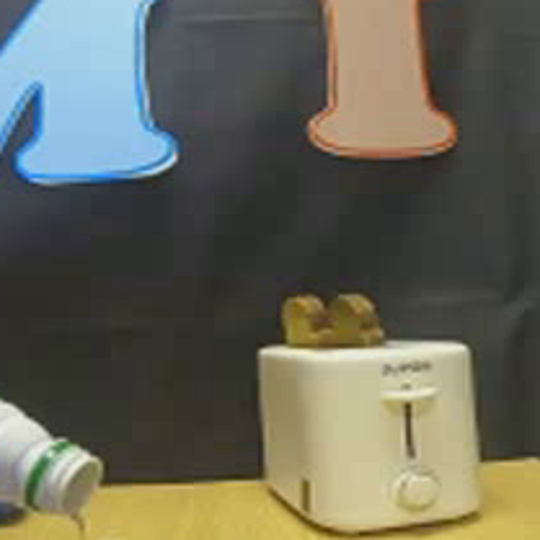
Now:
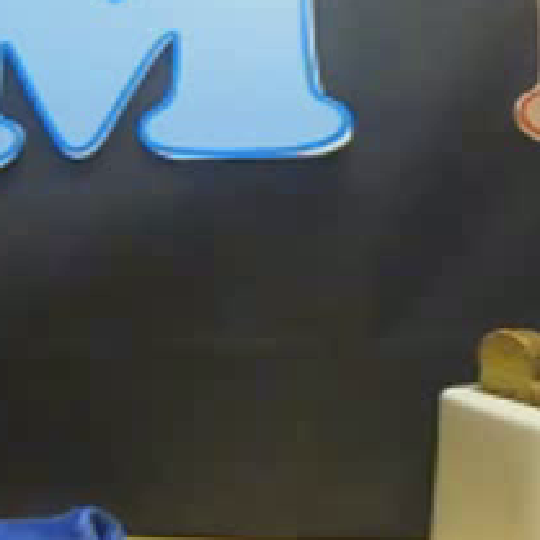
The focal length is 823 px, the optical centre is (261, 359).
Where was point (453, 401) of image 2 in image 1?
[265, 357]
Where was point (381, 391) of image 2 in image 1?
[218, 359]
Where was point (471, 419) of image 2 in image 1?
[272, 367]
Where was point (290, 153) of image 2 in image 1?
[132, 175]
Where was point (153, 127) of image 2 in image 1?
[26, 160]
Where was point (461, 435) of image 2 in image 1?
[271, 383]
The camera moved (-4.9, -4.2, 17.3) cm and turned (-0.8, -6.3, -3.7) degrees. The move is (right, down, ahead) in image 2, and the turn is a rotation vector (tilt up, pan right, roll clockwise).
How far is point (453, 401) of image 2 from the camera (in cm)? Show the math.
In image 1: (265, 357)
Lens distortion: too large to triangulate
Estimated depth ≈ 56.4 cm
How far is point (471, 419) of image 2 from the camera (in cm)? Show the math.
In image 1: (272, 367)
Lens distortion: too large to triangulate
Estimated depth ≈ 52.3 cm
